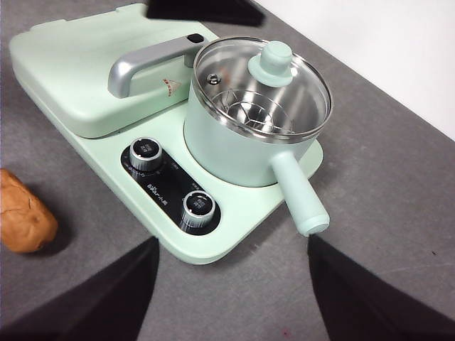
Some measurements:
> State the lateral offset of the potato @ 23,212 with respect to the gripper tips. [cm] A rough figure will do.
Looks like 20cm left.
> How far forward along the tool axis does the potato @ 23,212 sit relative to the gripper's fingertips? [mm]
About 164mm along the axis.
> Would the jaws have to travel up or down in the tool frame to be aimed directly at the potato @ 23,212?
Move the gripper down.
